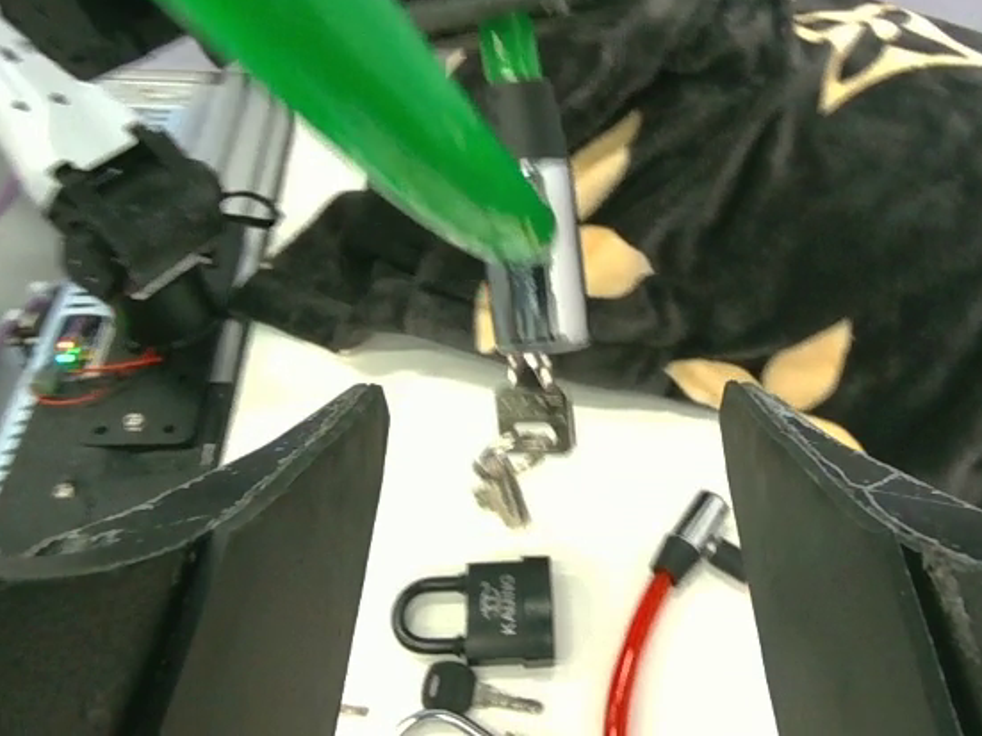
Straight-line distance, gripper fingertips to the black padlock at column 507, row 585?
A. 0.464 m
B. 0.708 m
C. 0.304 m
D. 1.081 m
C

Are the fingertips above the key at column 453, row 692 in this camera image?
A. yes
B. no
A

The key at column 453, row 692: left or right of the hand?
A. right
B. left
B

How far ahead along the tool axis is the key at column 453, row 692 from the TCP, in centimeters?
1.7 cm

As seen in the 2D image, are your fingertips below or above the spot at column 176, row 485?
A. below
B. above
B

